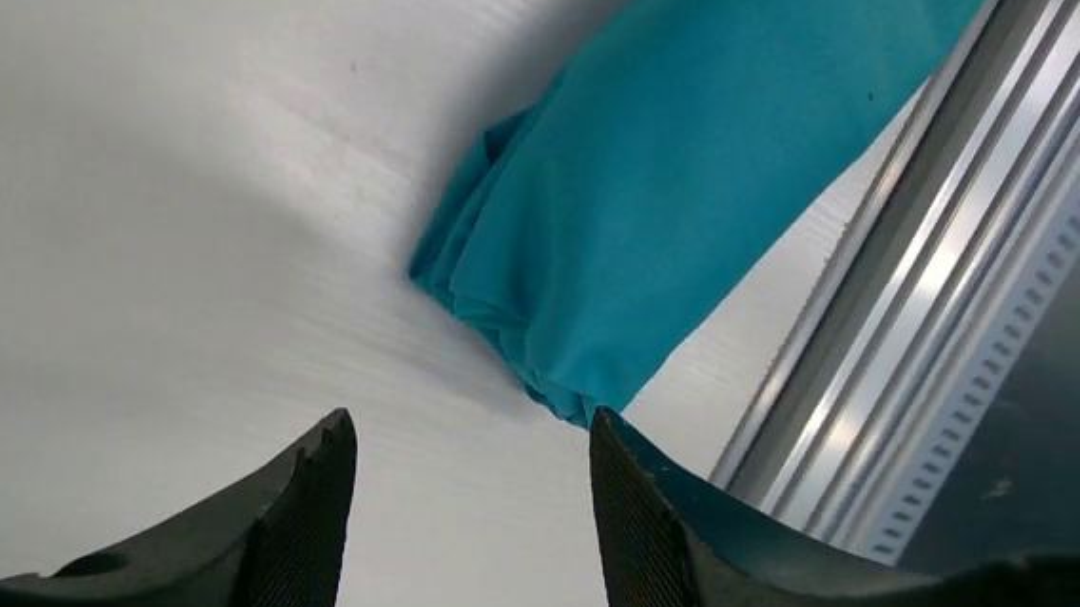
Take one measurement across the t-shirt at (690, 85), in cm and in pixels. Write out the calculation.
True size ≈ 9.2 cm
Edge pixels: (616, 16), (812, 199)
Size in pixels = √((812 - 616)² + (199 - 16)²) = 268 px
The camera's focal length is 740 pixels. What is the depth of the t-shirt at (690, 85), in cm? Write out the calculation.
Distance from the camera = focal length × true size / size in pixels = 740 × 9.2 / 268 = 25.4 cm
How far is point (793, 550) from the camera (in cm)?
7.9
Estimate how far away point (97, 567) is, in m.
0.072
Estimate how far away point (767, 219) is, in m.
0.250
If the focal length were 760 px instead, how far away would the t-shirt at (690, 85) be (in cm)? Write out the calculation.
Distance from the camera = focal length × true size / size in pixels = 760 × 9.2 / 268 = 26.1 cm
